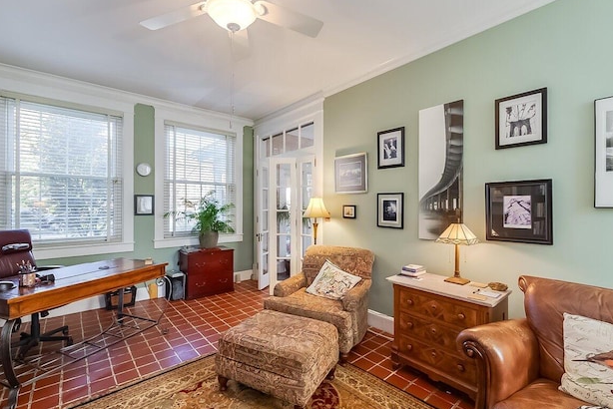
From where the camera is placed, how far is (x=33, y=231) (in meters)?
3.35

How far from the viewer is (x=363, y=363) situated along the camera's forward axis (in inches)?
96.9

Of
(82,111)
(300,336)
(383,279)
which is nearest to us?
(300,336)

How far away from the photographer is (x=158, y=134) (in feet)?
13.8

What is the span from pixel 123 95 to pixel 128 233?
1.91 meters

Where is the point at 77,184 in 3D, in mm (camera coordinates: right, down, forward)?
(-2939, -263, 3639)

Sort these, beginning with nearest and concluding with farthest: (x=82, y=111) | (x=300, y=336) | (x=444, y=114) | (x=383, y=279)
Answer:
1. (x=300, y=336)
2. (x=444, y=114)
3. (x=383, y=279)
4. (x=82, y=111)

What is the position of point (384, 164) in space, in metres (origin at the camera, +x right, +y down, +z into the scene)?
(0.85, -0.44, 3.08)

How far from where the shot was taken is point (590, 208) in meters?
1.85

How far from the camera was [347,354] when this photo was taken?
251cm

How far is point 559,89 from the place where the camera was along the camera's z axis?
1.97 m

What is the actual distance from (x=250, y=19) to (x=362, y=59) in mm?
1608

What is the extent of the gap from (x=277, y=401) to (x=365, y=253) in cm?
158

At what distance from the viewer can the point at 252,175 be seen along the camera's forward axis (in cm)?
522

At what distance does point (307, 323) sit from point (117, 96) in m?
3.88

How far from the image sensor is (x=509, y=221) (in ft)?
7.14

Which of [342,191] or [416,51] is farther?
[342,191]

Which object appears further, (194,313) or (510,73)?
(194,313)

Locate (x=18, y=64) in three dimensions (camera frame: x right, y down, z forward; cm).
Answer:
(-317, -155, 312)

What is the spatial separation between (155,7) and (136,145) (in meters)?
2.33

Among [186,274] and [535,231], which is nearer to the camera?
[535,231]

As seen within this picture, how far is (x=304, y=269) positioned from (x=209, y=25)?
2555 mm

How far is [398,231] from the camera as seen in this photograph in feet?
9.70
